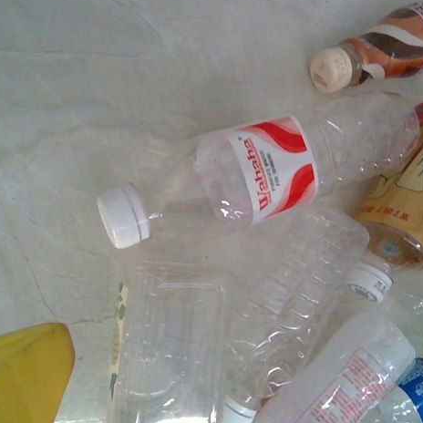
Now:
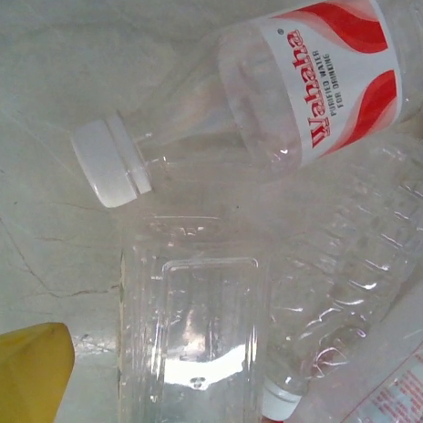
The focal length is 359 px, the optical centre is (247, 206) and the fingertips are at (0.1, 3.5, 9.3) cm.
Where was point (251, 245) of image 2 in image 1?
[218, 276]
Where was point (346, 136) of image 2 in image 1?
[283, 204]
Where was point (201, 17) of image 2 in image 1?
[185, 123]
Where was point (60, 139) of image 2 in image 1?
[79, 200]
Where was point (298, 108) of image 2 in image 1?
[250, 185]
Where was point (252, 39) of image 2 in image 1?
[221, 141]
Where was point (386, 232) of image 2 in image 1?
[314, 274]
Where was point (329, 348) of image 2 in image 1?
[276, 368]
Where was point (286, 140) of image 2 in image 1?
[243, 206]
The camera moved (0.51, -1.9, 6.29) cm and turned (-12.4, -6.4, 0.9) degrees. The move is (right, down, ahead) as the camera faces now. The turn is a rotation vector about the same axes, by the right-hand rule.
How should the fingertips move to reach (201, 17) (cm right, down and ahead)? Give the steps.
Same point in image 1: (185, 123)
Lens distortion: small, but there's too little parallax to triangulate reliably
Estimated depth ≈ 16.7 cm
Right of the camera = (x − centre x) × depth / focal length = (201 − 247) × 16.7 / 359 = -2.1 cm
Down from the camera = (y − centre y) × depth / focal length = (17 − 206) × 16.7 / 359 = -8.8 cm
From the fingertips = (right, down, depth) − fingertips = (-2.1, -8.8, 16.7) − (0.1, 3.5, 9.3) = (-2.2, -12.3, 7.4) cm
If I closed now, would that point be between the fingertips? no
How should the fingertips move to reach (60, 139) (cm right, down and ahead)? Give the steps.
Same point in image 1: (79, 200)
Lens distortion: small
Corrected for the turn = (79, 200) rotated by (12.4, 6.4, -0.9) degrees = (121, 125)
Parallax in x = 121 − 60 = 61 px
Pixels from centre = 121 − 247 = -126 px
Depth = (focal length × move right − pixels from centre × move ahead) / parallax = (359 × 0.51 − (-126) × 6.29) / 61 = (183.09 − (-792.54)) / 61 = 975.63 / 61 = 16.0 cm
Right of the camera = (x − centre x) × depth / focal length = (60 − 247) × 16.0 / 359 = -8.3 cm
Down from the camera = (y − centre y) × depth / focal length = (139 − 206) × 16.0 / 359 = -3.0 cm
From the fingertips = (right, down, depth) − fingertips = (-8.3, -3.0, 16.0) − (0.1, 3.5, 9.3) = (-8.4, -6.5, 6.7) cm
If I closed now, would that point be between the fingertips? no
